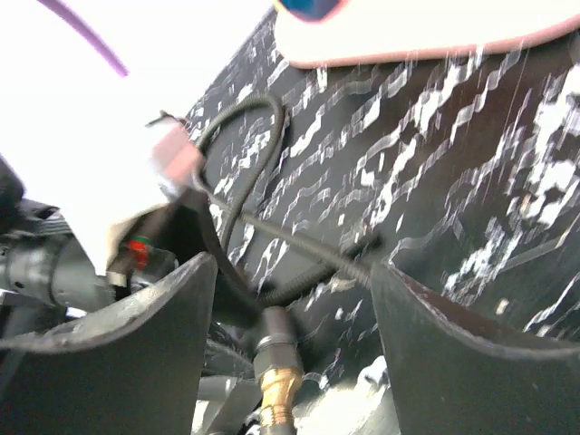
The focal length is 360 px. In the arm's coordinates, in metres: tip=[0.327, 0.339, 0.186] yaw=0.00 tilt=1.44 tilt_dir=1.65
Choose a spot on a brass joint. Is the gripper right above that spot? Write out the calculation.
Brass joint: pixel (281, 384)
Spot straight below the gripper: (404, 342)
Gap right in the picture ≈ -0.050 m
Gap up in the picture ≈ -0.035 m
Picture right, in the arm's axes = (cos(yaw), sin(yaw)) = (cos(0.00), sin(0.00)) = (1.000, 0.000)
Picture up, in the arm's axes = (-sin(yaw), cos(yaw)) = (0.000, 1.000)
Move = gap right × picture right + gap up × picture up = -0.050 × (1.000, 0.000) + (-0.035) × (0.000, 1.000) = (-0.050, -0.035) m
Target = tip + move = (0.327, 0.339) + (-0.050, -0.035) = (0.277, 0.304) m
Length of the move = √((-0.050)² + (-0.035)²) = 0.061 m
Lined up (within 0.02 m)? 0.061 ≥ 0.02, so no
